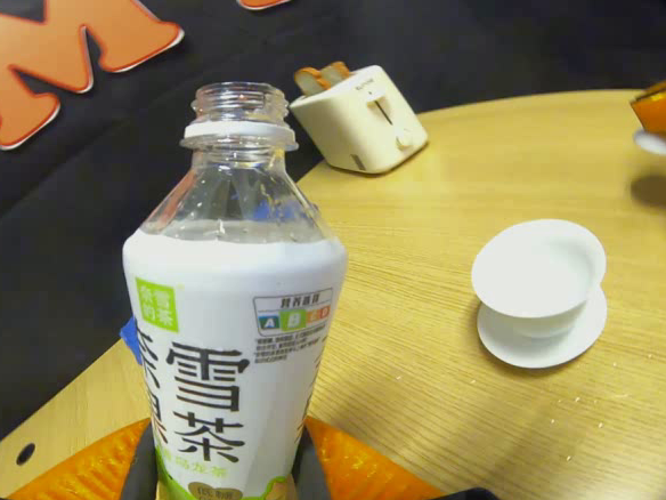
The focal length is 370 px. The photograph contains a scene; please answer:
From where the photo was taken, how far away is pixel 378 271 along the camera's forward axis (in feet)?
1.038

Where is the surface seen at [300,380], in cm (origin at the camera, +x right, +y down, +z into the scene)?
(-0.7, 4.0, 9.3)

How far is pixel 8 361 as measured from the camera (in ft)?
1.164

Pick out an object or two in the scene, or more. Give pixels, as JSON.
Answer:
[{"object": "uncapped water bottle", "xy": [233, 332]}, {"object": "open teacup", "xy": [538, 269]}]

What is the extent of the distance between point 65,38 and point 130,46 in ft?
0.352

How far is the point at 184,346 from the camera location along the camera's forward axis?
77 mm

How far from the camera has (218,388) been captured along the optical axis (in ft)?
0.264

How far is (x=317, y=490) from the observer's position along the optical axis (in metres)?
0.090

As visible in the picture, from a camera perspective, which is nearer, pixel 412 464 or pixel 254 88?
pixel 254 88

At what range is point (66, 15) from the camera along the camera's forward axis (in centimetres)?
33.9

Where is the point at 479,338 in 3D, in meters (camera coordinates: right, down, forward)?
(0.094, 0.058, 0.209)

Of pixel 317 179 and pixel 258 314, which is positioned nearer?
pixel 258 314

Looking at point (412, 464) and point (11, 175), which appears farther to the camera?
point (11, 175)

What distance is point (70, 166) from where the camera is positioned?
1.306ft

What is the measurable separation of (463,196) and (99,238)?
0.470m

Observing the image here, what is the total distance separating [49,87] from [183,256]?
52.5cm

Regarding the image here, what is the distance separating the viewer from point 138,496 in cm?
7.2

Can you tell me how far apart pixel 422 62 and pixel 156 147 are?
702 millimetres
